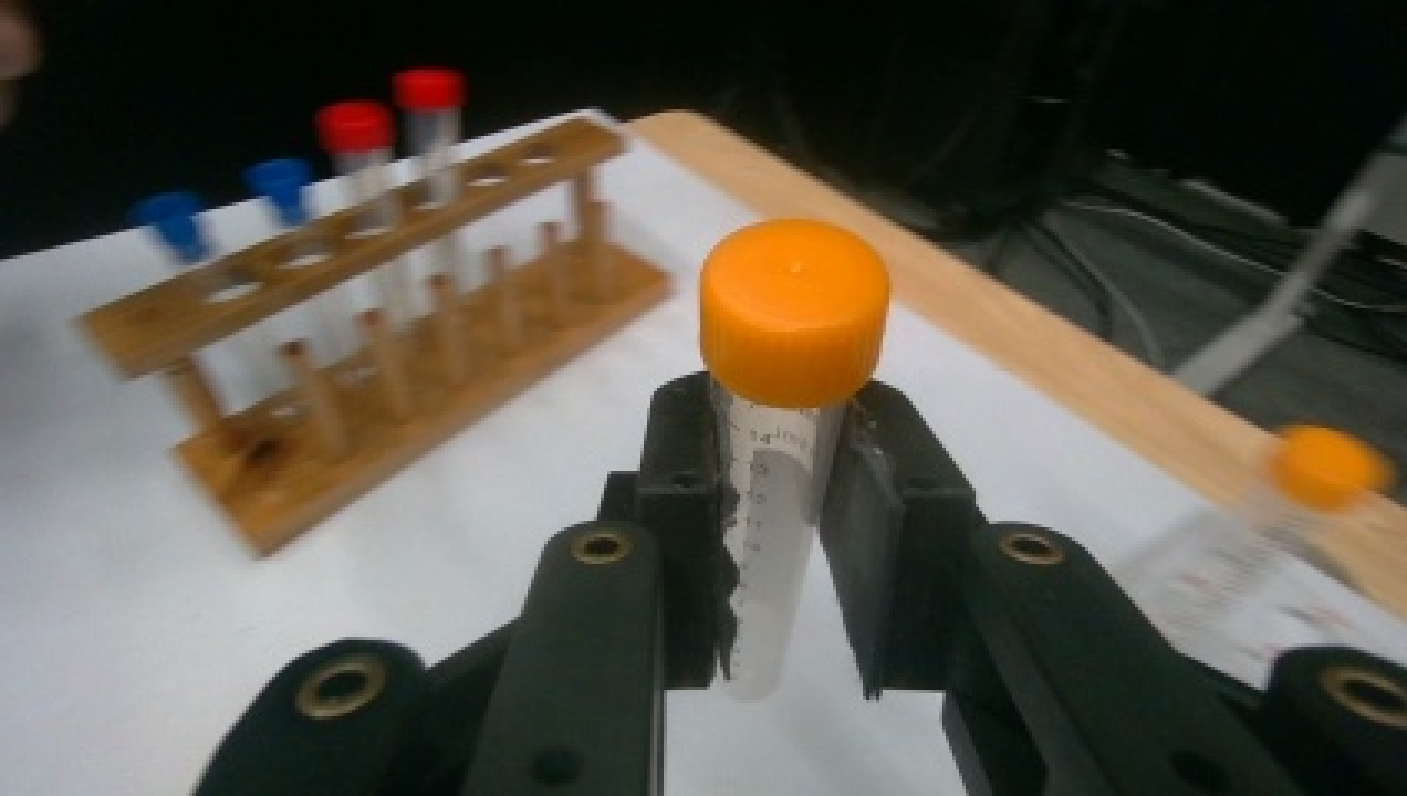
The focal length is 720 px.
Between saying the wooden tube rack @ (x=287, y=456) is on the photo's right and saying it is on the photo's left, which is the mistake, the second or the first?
The first.
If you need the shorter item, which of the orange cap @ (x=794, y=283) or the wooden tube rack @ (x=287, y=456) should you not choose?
The wooden tube rack.
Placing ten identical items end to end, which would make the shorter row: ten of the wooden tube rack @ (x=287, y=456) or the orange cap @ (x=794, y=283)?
The orange cap.
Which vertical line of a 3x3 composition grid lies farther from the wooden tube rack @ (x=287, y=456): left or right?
Right.
